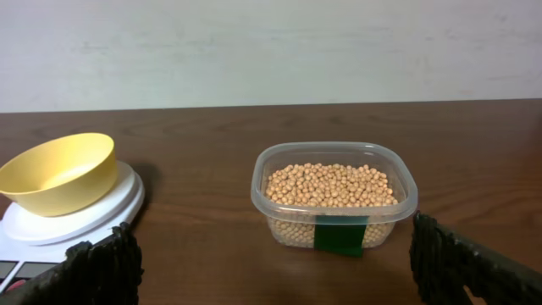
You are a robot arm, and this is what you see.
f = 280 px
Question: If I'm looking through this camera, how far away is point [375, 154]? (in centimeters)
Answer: Around 31.6 cm.

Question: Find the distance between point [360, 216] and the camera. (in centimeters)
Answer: Around 23.5 cm.

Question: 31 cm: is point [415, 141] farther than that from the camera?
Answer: Yep.

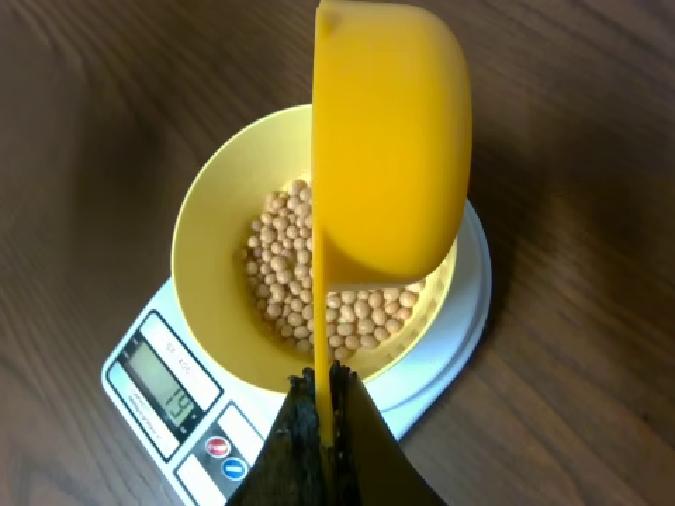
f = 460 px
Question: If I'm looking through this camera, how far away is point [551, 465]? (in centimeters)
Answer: Around 21.3 cm.

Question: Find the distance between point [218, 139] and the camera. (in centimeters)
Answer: Around 30.5 cm.

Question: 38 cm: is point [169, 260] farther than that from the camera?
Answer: Nope.

